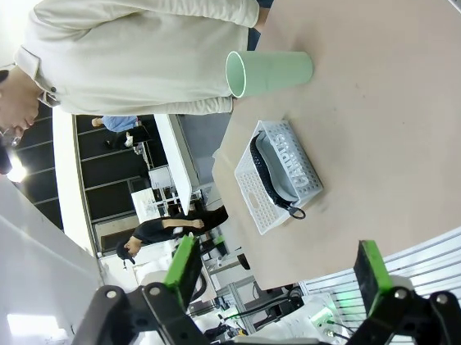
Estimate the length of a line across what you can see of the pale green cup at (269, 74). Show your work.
True size ≈ 6.9 cm
Opposite edges: (268, 52), (270, 91)
Size in pixels = sqrt((270 - 268)^2 + (91 - 52)^2) = 39 px
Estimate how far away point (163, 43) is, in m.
0.683
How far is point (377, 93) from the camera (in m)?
0.436
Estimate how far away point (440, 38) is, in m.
0.323
